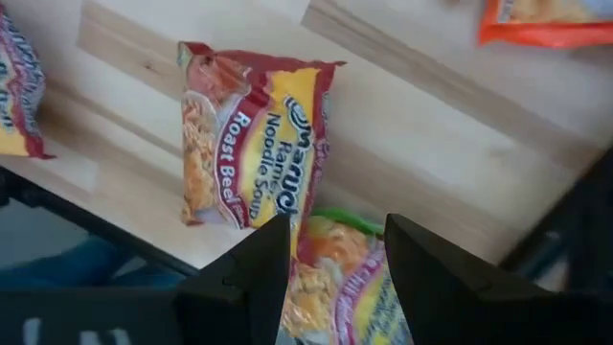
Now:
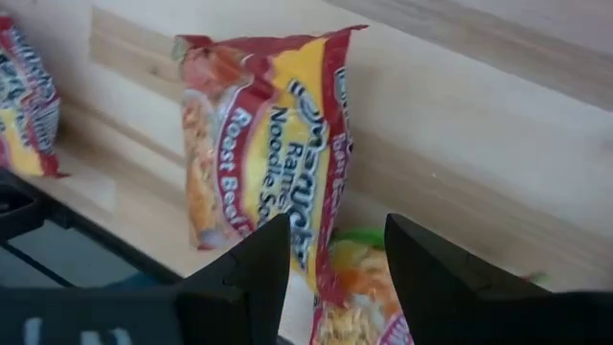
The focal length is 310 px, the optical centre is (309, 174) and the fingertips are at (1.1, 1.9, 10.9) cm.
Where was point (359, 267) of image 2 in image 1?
[326, 236]
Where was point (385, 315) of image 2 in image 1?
[343, 273]
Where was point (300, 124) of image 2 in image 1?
[290, 128]
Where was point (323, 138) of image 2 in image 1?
[310, 141]
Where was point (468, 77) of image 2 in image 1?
[412, 99]
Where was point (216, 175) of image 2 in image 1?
[216, 164]
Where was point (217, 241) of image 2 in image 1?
[211, 218]
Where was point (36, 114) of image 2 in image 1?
[25, 98]
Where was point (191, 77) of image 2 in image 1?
[196, 81]
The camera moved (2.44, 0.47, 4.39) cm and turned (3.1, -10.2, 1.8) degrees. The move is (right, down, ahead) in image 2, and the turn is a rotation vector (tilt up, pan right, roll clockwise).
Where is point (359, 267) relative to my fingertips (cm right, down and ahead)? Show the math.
Same point in image 1: (326, 236)
Lens distortion: small
Without the rotation = (326, 236) rotated by (-3.1, 10.2, -1.8) degrees = (385, 254)
Shift in x = 385 − 359 = 26 px
Pixels from centre = 385 − 309 = 76 px
Depth = (focal length × move right − pixels from centre × move ahead) ÷ shift = (310 × 2.44 − 76 × 4.39) ÷ 26 = (756.4 − 333.64) ÷ 26 = 422.76 ÷ 26 = 16.3 cm
Right of the camera = (x − centre x) × depth ÷ focal length = (359 − 309) × 16.3 ÷ 310 = 2.6 cm
Down from the camera = (y − centre y) × depth ÷ focal length = (267 − 174) × 16.3 ÷ 310 = 4.9 cm
Offset = (right, down, depth) − fingertips = (2.6, 4.9, 16.3) − (1.1, 1.9, 10.9) = (1.5, 3.0, 5.4) cm
If I closed now, would that point be between the fingertips? no
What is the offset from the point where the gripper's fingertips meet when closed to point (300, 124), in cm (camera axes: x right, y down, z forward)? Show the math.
Same point in image 1: (290, 128)
Lens distortion: small
Without the rotation = (290, 128) rotated by (-3.1, 10.2, -1.8) degrees = (344, 145)
Shift in x = 344 − 300 = 44 px
Pixels from centre = 344 − 309 = 35 px
Depth = (focal length × move right − pixels from centre × move ahead) ÷ shift = (310 × 2.44 − 35 × 4.39) ÷ 44 = (756.4 − 153.65) ÷ 44 = 602.75 ÷ 44 = 13.7 cm
Right of the camera = (x − centre x) × depth ÷ focal length = (300 − 309) × 13.7 ÷ 310 = -0.4 cm
Down from the camera = (y − centre y) × depth ÷ focal length = (124 − 174) × 13.7 ÷ 310 = -2.2 cm
Offset = (right, down, depth) − fingertips = (-0.4, -2.2, 13.7) − (1.1, 1.9, 10.9) = (-1.5, -4.1, 2.8) cm
If I closed now, would that point be between the fingertips? no
